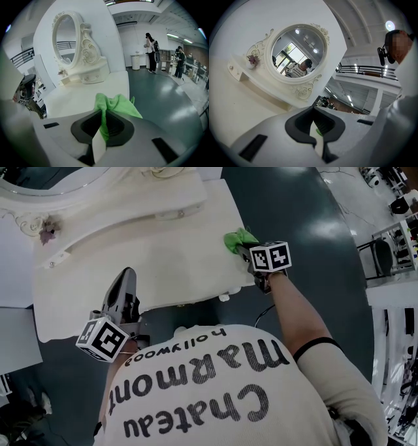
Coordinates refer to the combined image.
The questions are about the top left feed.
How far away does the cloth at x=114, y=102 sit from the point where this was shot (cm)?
It's about 11.6 cm away.
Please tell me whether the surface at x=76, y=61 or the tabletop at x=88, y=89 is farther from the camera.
The surface at x=76, y=61, it's more distant.
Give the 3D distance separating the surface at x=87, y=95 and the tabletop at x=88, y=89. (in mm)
roughly 43 mm
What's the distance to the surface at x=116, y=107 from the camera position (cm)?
It's roughly 11.6 cm from the lens.
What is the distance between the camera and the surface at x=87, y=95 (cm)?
About 21.1 cm from the camera.
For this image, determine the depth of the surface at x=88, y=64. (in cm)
It's roughly 35.8 cm from the lens.
